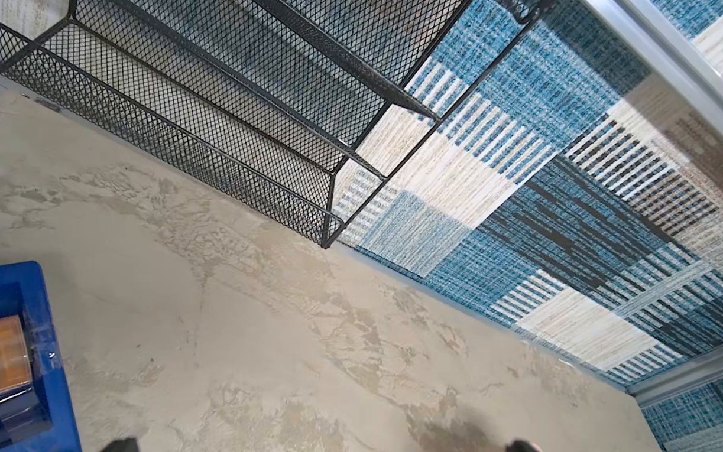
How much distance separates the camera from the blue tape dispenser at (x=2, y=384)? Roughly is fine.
It's roughly 20 centimeters from the lens.
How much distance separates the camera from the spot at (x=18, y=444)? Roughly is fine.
It's roughly 19 centimeters from the lens.
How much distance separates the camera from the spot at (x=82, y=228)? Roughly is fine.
It's roughly 34 centimeters from the lens.
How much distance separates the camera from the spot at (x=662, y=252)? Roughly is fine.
It's roughly 65 centimeters from the lens.
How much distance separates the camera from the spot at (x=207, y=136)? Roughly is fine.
It's roughly 44 centimeters from the lens.
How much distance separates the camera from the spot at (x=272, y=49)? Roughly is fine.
It's roughly 42 centimeters from the lens.
